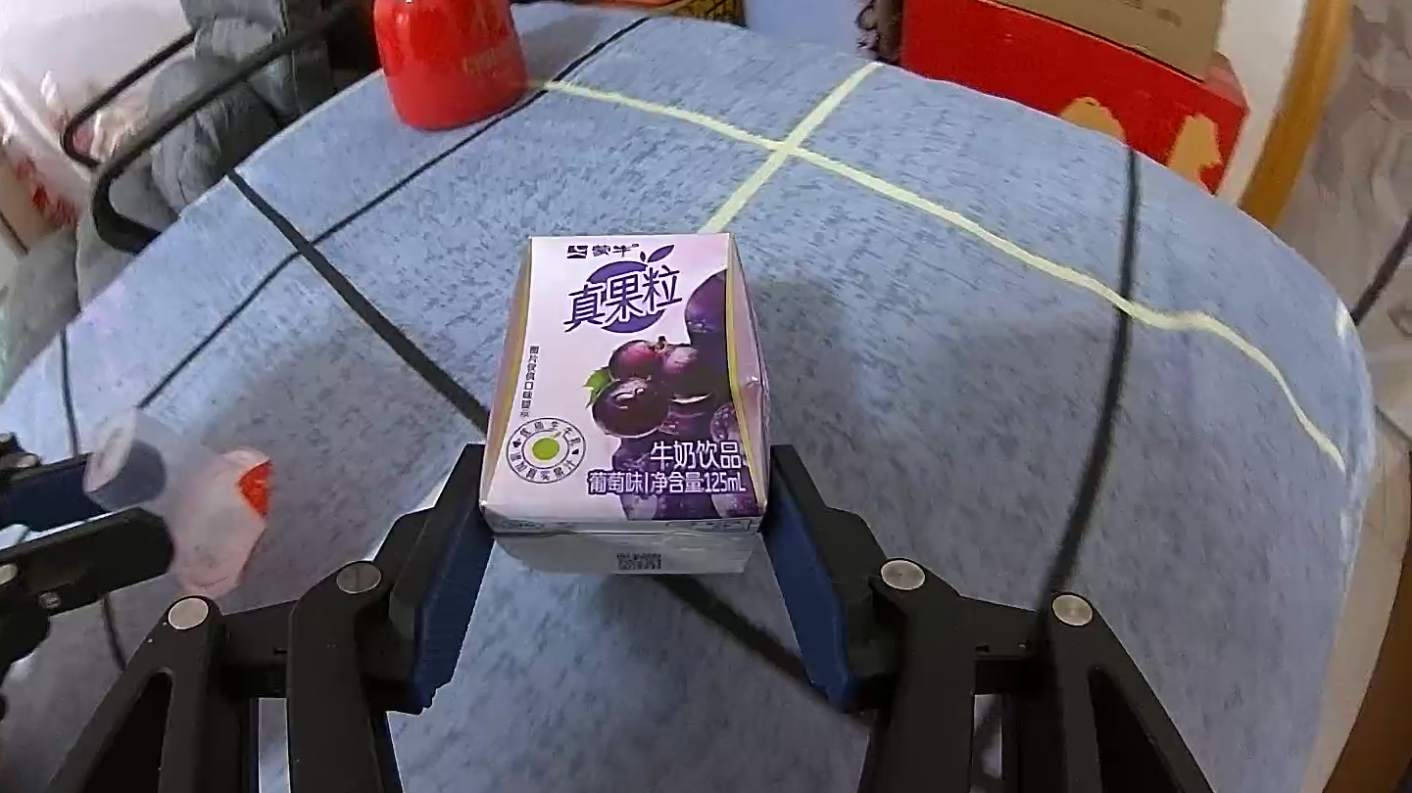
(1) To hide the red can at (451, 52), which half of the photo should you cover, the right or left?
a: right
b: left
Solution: b
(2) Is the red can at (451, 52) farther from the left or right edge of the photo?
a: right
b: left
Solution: a
